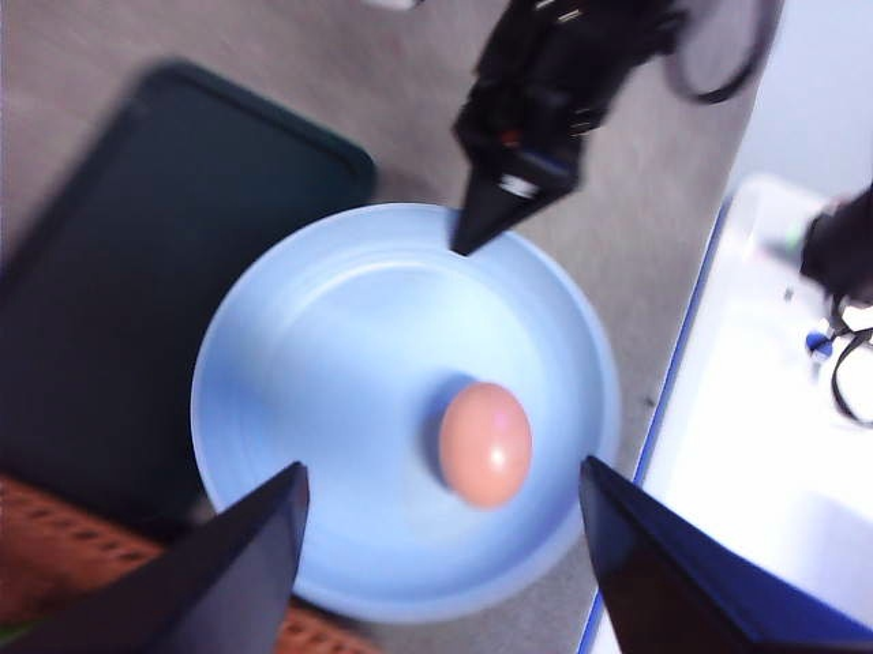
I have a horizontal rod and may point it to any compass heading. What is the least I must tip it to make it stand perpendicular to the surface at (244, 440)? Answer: 43 deg
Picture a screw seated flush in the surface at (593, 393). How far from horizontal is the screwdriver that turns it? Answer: 37 deg
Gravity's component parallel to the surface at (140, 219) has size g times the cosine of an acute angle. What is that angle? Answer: 90 deg
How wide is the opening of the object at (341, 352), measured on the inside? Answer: 19.4 centimetres
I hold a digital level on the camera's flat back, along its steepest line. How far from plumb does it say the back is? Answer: 70 deg
